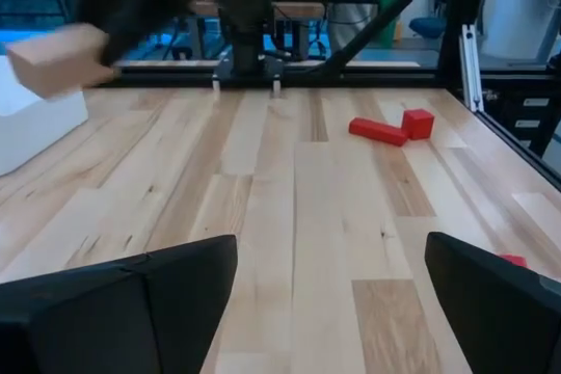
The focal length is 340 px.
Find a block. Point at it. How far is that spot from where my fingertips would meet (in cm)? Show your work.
Where the fingertips would meet: pixel (330, 249), depth ~ 11.0 cm
Block: pixel (57, 67), depth ~ 22.2 cm
Ahead = object depth - fingertip depth = 22.2 - 11.0 = 11.2 cm
Right of the fingertips ~ -17.1 cm
Down from the fingertips ~ -10.1 cm
Distance = sqrt(ahead**2 + right**2 + down**2) = sqrt(11.2**2 + (-17.1)**2 + (-10.1)**2) = 22.8 cm
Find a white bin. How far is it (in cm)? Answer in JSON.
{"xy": [16, 123], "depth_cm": 36.8}
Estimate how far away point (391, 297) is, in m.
0.236
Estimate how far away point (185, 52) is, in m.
2.367
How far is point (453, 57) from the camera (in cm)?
57.9
